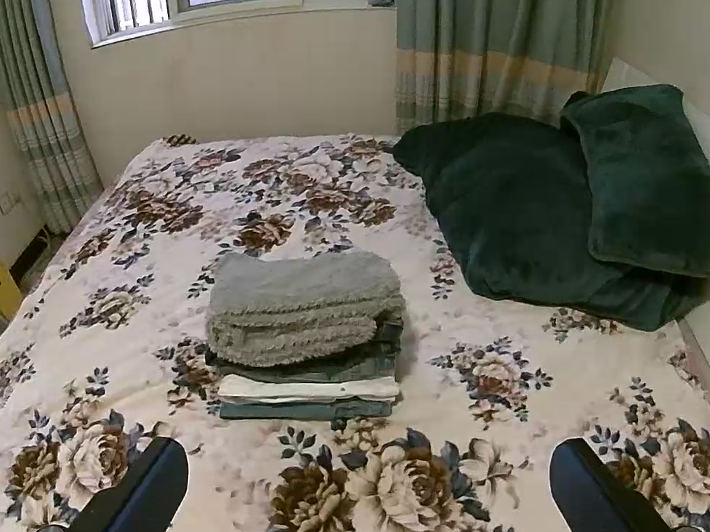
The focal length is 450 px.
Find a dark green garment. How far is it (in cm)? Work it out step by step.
Position in the image: (344, 409)
Edge pixels: (219, 413), (391, 408)
Span in pixels = sqrt((391 - 219)^2 + (413 - 408)^2) = 172 px
Real span: about 32.4 cm
Distance from the camera = focal length * real span / span in pixels = 450 * 32.4 / 172 = 84.8 cm
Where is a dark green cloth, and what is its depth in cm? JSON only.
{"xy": [509, 199], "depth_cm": 104.5}
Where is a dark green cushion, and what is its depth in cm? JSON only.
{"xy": [659, 215], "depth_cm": 86.3}
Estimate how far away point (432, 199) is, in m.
1.271
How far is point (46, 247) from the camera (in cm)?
204.6
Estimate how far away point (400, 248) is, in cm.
117.6
